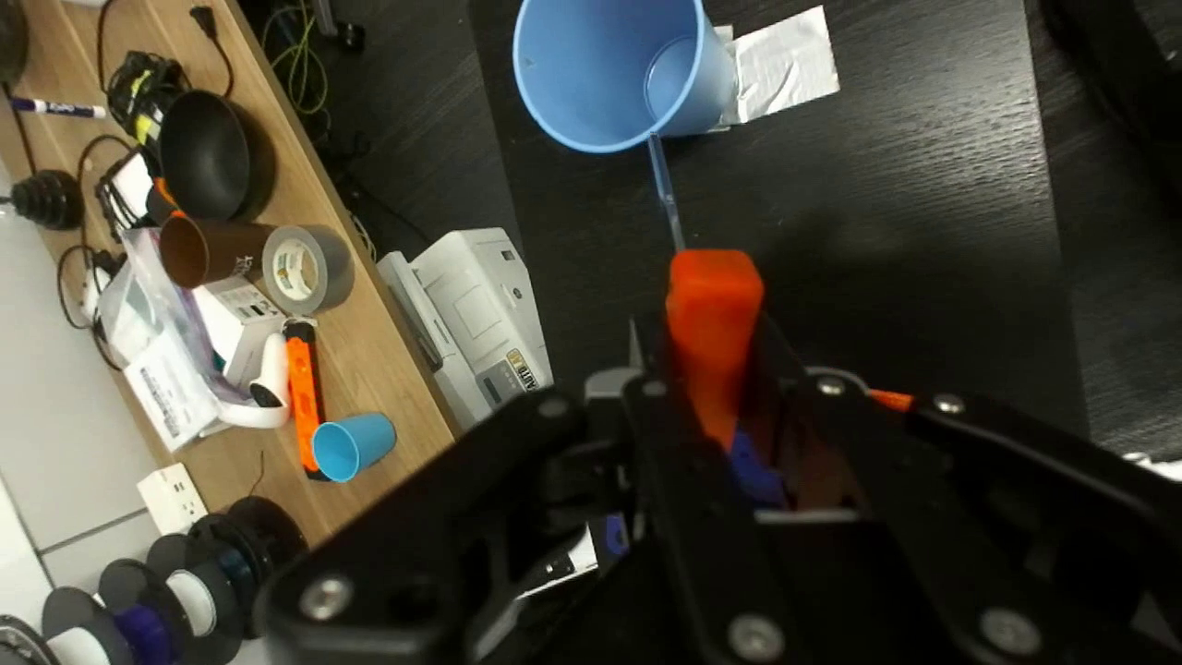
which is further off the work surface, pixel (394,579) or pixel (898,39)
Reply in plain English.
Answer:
Of pixel (394,579) and pixel (898,39), pixel (394,579) is higher.
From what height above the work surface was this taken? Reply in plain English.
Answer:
The lens's height over the work surface is 42.4 centimetres.
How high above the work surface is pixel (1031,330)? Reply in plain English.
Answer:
Relative to the work surface, the height of pixel (1031,330) is 0.0 centimetres.
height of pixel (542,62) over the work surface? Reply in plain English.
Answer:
Relative to the work surface, the height of pixel (542,62) is 11.6 centimetres.
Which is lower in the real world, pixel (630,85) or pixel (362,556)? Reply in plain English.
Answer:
The one that's lower is pixel (630,85).
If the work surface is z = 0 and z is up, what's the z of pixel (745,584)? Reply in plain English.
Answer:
Measured up from the work surface, pixel (745,584) is at 35.4 centimetres.
